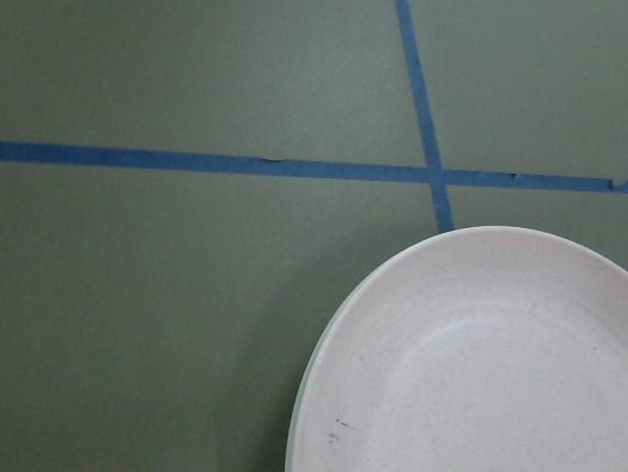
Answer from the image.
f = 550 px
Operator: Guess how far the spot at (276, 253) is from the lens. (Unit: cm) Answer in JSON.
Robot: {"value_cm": 27.2}
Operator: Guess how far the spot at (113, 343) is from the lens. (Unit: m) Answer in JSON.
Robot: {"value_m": 0.239}
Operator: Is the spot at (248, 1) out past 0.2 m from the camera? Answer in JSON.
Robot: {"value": true}
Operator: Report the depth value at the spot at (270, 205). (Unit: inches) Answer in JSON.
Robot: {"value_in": 11.2}
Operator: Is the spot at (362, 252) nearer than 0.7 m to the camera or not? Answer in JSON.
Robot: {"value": true}
